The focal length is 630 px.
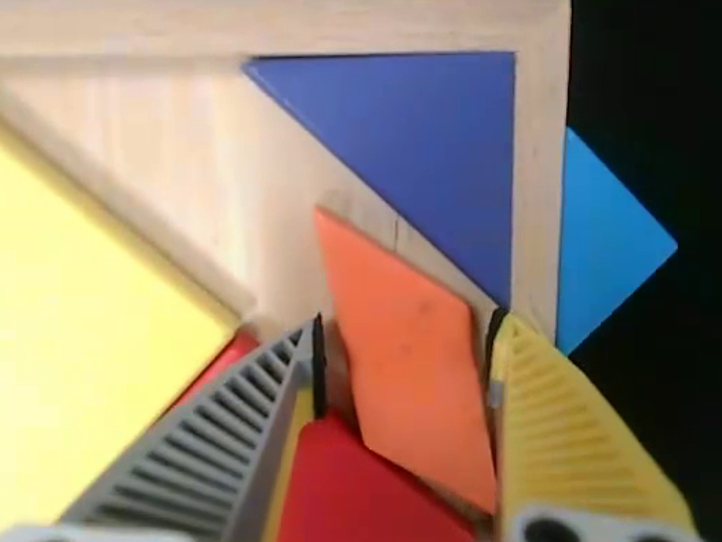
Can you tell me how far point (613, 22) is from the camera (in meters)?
0.119

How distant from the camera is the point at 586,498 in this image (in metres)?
0.084

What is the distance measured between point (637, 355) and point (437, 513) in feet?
0.184

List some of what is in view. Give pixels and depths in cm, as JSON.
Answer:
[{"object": "orange parallelogram", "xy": [403, 312], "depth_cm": 12.7}, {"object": "dark blue triangle", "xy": [411, 127], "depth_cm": 11.8}]

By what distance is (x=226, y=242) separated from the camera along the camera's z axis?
0.125 metres

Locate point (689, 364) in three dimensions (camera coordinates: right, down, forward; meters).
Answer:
(0.073, 0.021, 0.142)

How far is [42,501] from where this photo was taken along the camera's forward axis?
130 mm

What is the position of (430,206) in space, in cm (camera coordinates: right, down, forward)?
(1.4, -1.3, 12.2)

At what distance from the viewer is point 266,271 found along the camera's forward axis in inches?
5.02

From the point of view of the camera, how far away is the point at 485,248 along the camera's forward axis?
0.418 ft

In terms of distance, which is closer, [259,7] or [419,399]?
[259,7]

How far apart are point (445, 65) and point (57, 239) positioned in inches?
3.17

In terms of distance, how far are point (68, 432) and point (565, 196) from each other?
0.111 metres

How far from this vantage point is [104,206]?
120 mm

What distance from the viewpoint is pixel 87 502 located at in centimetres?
8.3

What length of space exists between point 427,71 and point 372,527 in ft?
0.319
